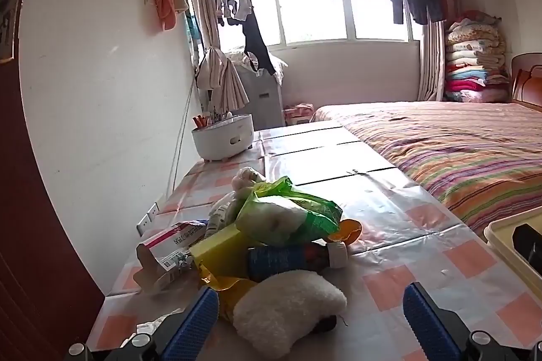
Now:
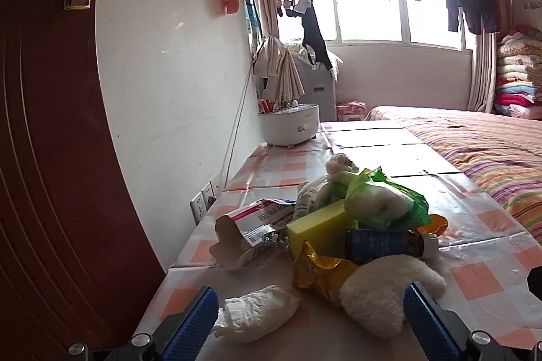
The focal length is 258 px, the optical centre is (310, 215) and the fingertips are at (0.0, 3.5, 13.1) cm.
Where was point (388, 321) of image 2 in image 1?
[269, 343]
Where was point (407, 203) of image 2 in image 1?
[300, 215]
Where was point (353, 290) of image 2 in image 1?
[241, 311]
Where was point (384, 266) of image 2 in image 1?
[273, 285]
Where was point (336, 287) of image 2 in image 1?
[231, 308]
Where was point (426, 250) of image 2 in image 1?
[333, 260]
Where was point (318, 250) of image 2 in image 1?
[217, 271]
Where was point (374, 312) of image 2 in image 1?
[256, 334]
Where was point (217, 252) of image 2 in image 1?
[139, 278]
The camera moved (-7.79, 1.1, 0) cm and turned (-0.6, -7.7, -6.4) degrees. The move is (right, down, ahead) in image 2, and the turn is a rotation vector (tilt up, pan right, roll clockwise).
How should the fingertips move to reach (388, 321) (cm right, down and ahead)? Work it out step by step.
Same point in image 1: (269, 343)
Lens distortion: too large to triangulate
Estimated depth ≈ 18.4 cm
Right of the camera ≈ 6.1 cm
Down from the camera ≈ 8.3 cm
Offset = (right, down, depth) - fingertips = (6.1, 8.3, 18.4) - (0.0, 3.5, 13.1) = (6.1, 4.8, 5.3) cm
Would closing now pinch that exact spot? no
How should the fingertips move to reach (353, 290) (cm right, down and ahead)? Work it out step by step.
Same point in image 1: (241, 311)
Lens distortion: too large to triangulate
Estimated depth ≈ 21.6 cm
Right of the camera ≈ 3.8 cm
Down from the camera ≈ 6.5 cm
Offset = (right, down, depth) - fingertips = (3.8, 6.5, 21.6) - (0.0, 3.5, 13.1) = (3.8, 3.0, 8.5) cm
Would closing now pinch that exact spot? no
